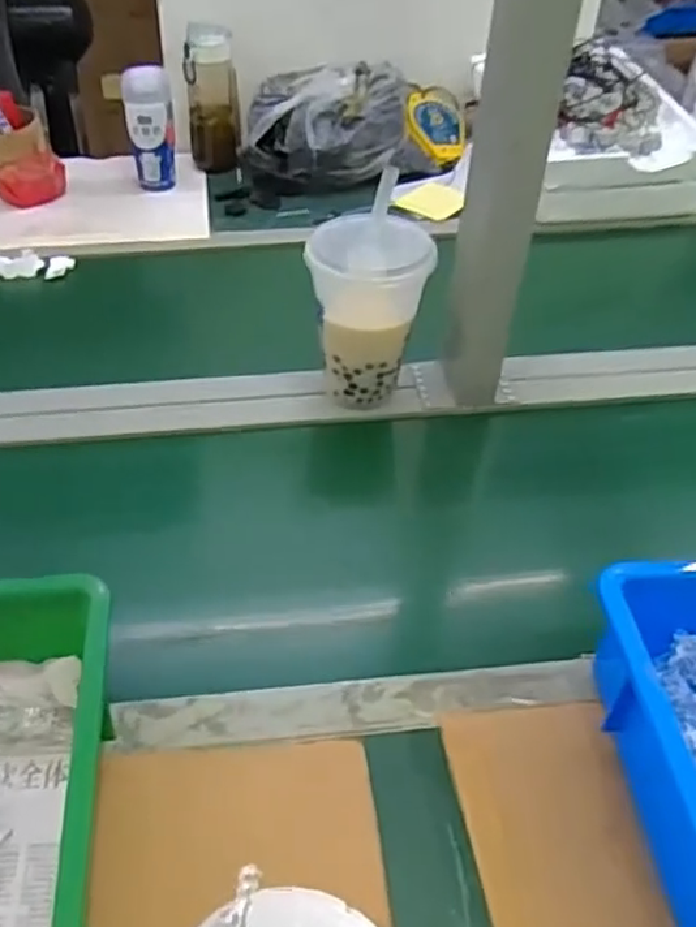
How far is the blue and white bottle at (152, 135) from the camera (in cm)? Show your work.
Edge pixels: (143, 64), (155, 191)
True size ≈ 18.5 cm
Size in the image = √((155 - 143)² + (191 - 64)²) = 128 px
Focal length ≈ 800 px
Distance = focal length × true size / size in the image = 800 × 18.5 / 128 = 115.6 cm
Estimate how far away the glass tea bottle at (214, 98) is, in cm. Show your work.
Edge pixels: (202, 22), (218, 173)
True size ≈ 22.7 cm
Size in the image = √((218 - 202)² + (173 - 22)²) = 152 px
Distance = focal length × true size / size in the image = 800 × 22.7 / 152 = 119.5 cm
